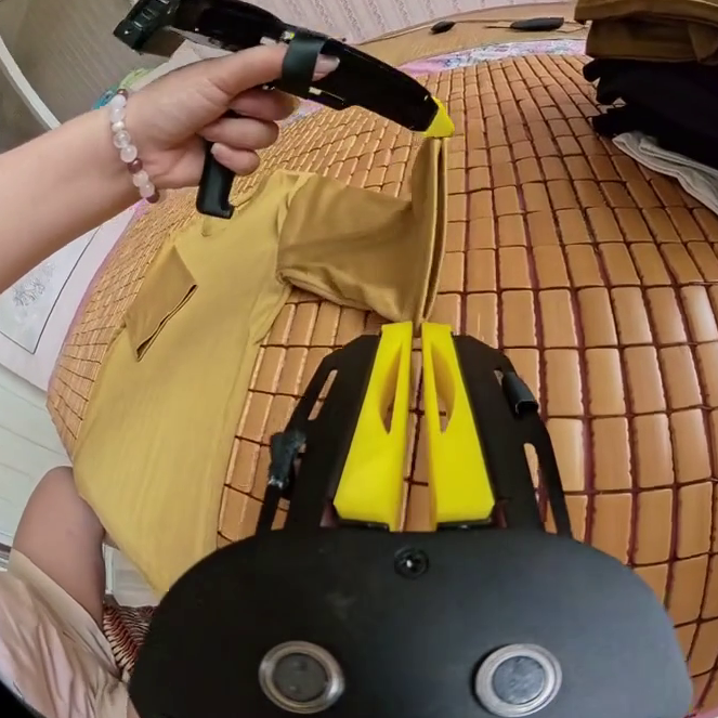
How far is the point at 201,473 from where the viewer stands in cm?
22.1

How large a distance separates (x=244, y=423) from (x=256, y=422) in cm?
1.3

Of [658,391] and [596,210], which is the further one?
[596,210]

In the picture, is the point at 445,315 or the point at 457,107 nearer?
the point at 445,315

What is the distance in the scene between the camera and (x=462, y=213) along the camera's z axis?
0.204 metres

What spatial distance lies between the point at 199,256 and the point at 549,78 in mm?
552

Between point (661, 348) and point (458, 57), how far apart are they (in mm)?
642

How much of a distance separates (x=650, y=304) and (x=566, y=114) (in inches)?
9.59

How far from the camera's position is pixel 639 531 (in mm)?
84

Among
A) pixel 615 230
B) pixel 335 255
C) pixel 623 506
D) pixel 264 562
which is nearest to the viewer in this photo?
pixel 264 562

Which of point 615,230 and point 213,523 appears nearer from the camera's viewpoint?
point 615,230

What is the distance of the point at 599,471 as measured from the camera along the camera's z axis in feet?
0.343

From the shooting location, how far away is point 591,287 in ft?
0.443

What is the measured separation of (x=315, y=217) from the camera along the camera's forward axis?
28.7 cm

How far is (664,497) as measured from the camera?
8.2 centimetres

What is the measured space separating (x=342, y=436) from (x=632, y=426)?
0.133 metres

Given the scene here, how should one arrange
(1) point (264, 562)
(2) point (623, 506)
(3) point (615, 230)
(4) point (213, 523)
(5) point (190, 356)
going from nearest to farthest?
1. (1) point (264, 562)
2. (2) point (623, 506)
3. (3) point (615, 230)
4. (4) point (213, 523)
5. (5) point (190, 356)

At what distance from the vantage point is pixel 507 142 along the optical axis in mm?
218

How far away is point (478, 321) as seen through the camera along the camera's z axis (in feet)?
0.534

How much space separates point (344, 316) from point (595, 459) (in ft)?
0.571

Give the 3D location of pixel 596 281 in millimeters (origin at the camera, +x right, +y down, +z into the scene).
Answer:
(134, -42, 134)

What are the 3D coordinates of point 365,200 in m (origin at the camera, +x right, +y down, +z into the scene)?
(0.002, -0.147, 0.262)

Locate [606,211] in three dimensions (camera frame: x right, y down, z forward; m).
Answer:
(0.166, -0.098, 0.143)
